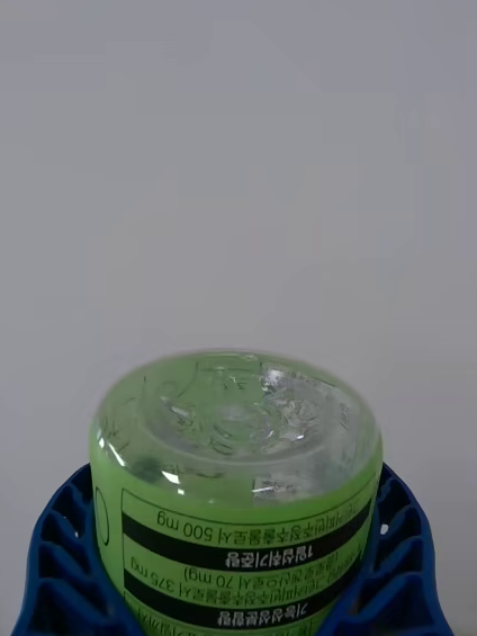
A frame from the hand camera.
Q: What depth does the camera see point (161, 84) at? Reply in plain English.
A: 307 millimetres from the camera.
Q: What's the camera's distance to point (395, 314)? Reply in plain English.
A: It's 282 millimetres away.
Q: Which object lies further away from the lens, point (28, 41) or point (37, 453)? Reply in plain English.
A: I'd go with point (37, 453).
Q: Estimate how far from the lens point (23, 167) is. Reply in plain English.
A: 373 millimetres from the camera.
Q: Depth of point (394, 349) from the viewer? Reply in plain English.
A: About 288 millimetres.
